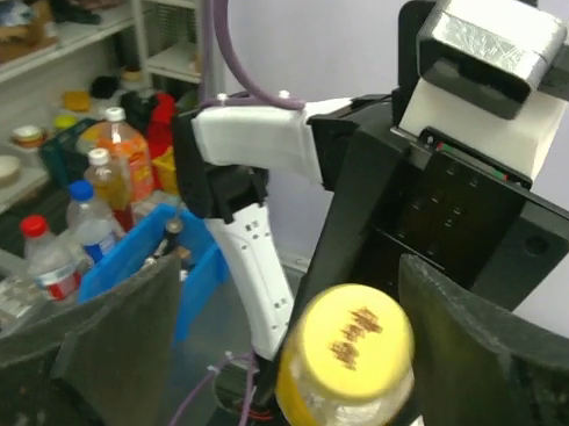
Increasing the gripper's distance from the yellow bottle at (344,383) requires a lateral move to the left.
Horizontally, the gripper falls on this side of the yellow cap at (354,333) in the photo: left
